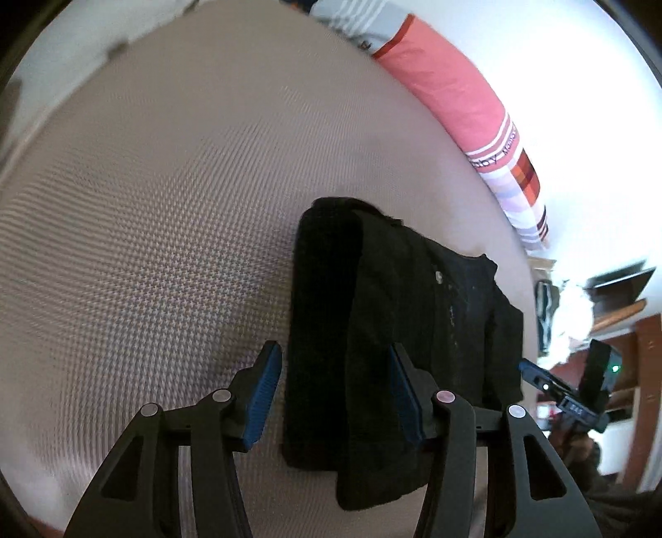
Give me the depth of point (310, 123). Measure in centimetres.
18.3

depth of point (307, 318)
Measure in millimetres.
139

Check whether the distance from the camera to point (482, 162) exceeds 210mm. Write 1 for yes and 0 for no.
1

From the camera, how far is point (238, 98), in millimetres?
144

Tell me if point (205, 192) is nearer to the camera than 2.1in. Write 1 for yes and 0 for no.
0

